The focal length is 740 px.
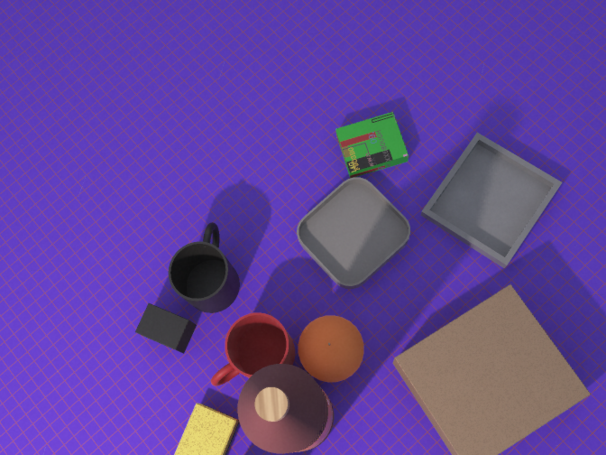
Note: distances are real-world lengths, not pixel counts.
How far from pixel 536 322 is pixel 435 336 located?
12.3cm

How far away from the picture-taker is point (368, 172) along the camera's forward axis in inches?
41.37

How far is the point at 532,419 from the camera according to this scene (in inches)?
34.59

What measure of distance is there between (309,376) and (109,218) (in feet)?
1.502

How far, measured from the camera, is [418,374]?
35.57 inches

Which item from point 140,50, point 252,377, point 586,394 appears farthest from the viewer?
point 140,50

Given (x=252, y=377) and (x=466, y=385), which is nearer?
(x=252, y=377)

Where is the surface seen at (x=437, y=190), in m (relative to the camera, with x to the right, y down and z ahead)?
(0.184, -0.051, 1.019)

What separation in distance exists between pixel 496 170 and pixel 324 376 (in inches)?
14.81

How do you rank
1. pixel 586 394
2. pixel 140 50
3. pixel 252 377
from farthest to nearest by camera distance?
pixel 140 50, pixel 586 394, pixel 252 377

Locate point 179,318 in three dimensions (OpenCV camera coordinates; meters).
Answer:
(-0.163, 0.119, 0.970)

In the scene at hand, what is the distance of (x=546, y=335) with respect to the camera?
0.904m

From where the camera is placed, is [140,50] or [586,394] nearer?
[586,394]

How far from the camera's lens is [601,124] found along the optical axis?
104.6 centimetres

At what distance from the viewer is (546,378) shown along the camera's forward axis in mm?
890

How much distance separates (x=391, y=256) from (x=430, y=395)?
0.199 m

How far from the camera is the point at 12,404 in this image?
1.003 m

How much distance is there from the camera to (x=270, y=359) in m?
0.988

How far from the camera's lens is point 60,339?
40.27 inches

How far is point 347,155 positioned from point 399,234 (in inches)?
5.13

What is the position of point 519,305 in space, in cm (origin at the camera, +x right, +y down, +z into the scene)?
(26.6, 9.6, 91.6)

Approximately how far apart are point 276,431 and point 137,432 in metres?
0.348
